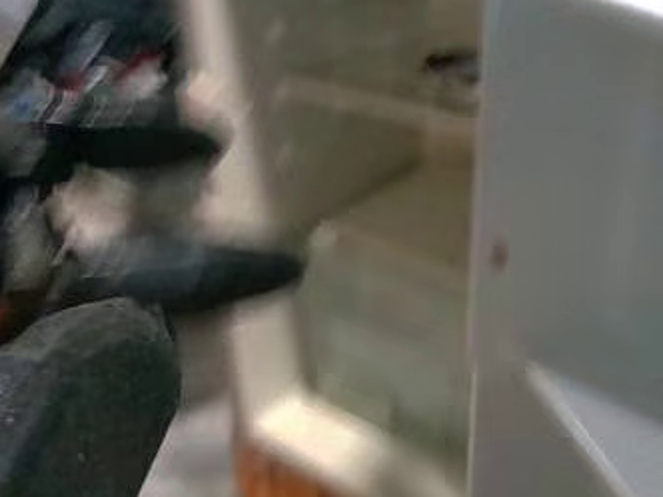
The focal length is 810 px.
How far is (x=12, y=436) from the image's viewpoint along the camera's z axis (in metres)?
0.068

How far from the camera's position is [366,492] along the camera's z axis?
33.30 inches

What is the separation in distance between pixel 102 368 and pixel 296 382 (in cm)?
85.8

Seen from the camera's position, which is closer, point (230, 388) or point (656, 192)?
point (656, 192)

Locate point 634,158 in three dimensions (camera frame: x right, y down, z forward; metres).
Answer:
(0.138, -0.041, 0.362)

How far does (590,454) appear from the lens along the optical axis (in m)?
0.362

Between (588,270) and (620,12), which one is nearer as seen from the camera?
(620,12)

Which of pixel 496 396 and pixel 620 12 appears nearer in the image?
pixel 620 12

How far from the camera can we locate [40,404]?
7.2 centimetres

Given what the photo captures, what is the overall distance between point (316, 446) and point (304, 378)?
0.262 ft

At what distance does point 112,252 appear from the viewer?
0.230 metres

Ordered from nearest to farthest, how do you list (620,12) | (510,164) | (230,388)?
(620,12)
(510,164)
(230,388)

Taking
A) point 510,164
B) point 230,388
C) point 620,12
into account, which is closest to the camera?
point 620,12

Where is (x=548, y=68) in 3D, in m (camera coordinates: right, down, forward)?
(0.097, -0.080, 0.359)

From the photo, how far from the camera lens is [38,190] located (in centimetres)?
24.8

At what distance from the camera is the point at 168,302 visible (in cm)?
22.6

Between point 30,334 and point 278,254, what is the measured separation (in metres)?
0.163

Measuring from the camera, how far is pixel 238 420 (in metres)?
0.926

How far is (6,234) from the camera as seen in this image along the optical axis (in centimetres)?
23.1

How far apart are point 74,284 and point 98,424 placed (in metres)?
0.151

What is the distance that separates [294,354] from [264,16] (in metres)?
0.370

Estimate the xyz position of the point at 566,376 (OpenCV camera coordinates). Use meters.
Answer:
(0.120, 0.066, 0.406)
